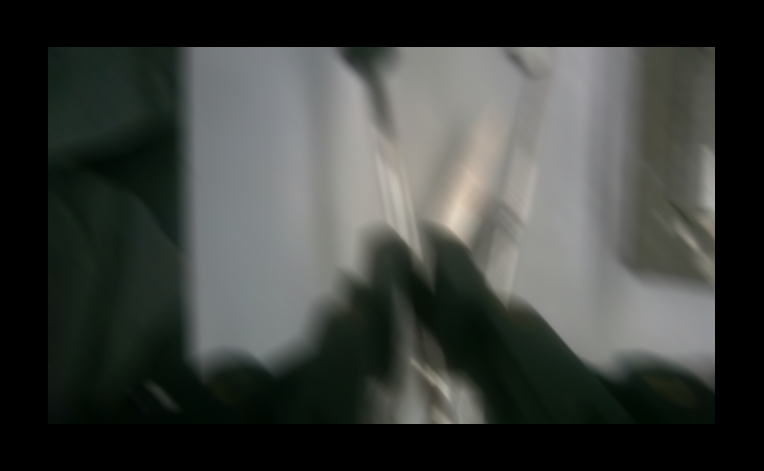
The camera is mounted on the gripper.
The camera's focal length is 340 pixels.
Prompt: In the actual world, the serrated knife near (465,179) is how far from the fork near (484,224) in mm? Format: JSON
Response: {"estimate_mm": 38}

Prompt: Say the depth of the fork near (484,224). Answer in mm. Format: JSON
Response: {"estimate_mm": 200}

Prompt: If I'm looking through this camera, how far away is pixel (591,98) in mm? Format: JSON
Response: {"estimate_mm": 203}

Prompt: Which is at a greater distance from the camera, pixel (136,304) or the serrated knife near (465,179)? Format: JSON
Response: {"estimate": "pixel (136,304)"}

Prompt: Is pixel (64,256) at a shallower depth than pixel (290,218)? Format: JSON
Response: {"estimate": false}

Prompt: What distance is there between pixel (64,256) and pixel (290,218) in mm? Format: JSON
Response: {"estimate_mm": 162}

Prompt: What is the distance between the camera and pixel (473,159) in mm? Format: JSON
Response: {"estimate_mm": 173}

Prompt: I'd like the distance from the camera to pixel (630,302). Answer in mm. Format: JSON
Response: {"estimate_mm": 209}

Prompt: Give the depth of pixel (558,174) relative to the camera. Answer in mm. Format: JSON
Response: {"estimate_mm": 203}

